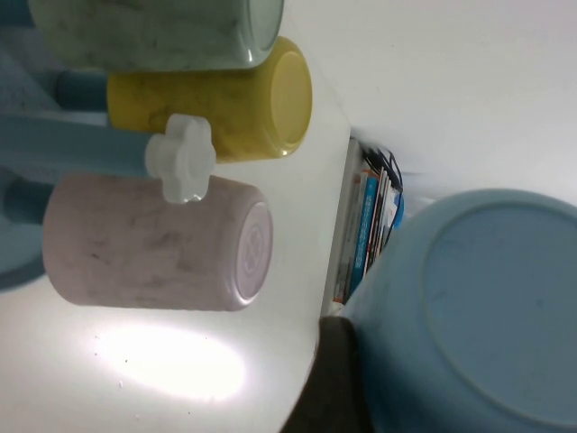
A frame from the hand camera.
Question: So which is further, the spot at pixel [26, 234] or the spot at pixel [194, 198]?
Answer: spot at pixel [26, 234]

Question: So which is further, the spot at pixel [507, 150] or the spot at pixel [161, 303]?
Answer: spot at pixel [507, 150]

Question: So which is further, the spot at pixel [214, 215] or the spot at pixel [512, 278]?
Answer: spot at pixel [214, 215]

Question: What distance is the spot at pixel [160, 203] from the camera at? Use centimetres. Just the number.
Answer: 23.4

